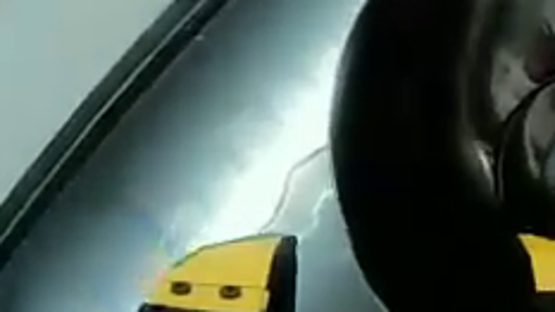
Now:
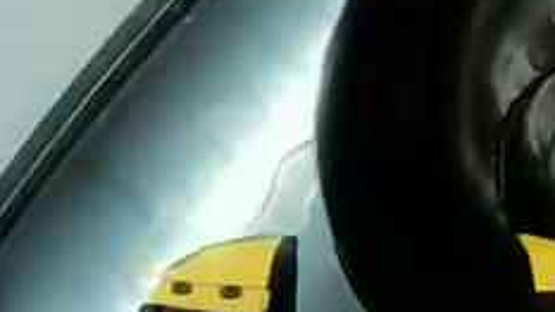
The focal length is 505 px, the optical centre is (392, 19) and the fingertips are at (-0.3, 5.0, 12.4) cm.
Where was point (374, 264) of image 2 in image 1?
[385, 265]
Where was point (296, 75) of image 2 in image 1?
[309, 89]
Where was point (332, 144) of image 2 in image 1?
[344, 152]
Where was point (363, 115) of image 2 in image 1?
[371, 125]
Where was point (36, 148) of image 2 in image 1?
[49, 163]
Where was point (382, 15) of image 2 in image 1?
[387, 31]
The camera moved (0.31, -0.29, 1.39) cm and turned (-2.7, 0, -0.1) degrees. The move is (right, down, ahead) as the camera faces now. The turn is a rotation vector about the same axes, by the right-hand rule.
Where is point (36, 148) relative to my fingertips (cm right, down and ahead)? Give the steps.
Match in image 1: (49, 163)
Lens distortion: too large to triangulate
Estimated depth ≈ 23.8 cm
Right of the camera ≈ -21.1 cm
Down from the camera ≈ 7.7 cm
Offset = (right, down, depth) − fingertips = (-21.1, 7.7, 23.8) − (-0.3, 5.0, 12.4) = (-20.8, 2.7, 11.4) cm
Is that point where the fingertips would close? no
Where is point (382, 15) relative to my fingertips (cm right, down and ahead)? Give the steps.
Match in image 1: (387, 31)
Lens distortion: small
Without the rotation = (387, 31) rotated by (2.7, 0, 0.1) degrees = (387, 7)
Parallax in y = 7 − 15 = -8 px, too small to triangulate
Estimated depth ≈ 15.2 cm
Right of the camera = (x − centre x) × depth / focal length = (382 − 392) × 15.2 / 505 = -0.3 cm
Down from the camera = (y − centre y) × depth / focal length = (15 − 19) × 15.2 / 505 = -0.1 cm
Offset = (right, down, depth) − fingertips = (-0.3, -0.1, 15.2) − (-0.3, 5.0, 12.4) = (0.0, -5.1, 2.8) cm
Is that point where the fingertips would close? no
